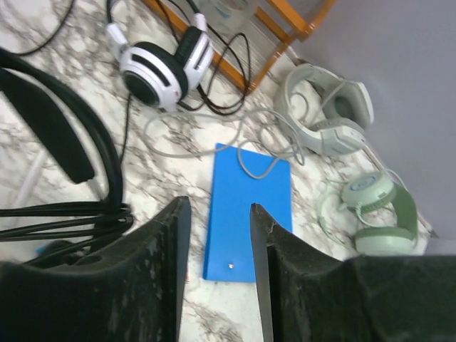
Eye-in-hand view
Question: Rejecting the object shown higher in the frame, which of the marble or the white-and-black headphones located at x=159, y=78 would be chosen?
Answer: the marble

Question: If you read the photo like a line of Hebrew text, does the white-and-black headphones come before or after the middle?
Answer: after

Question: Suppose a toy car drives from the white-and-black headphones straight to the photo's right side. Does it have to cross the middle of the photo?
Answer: yes

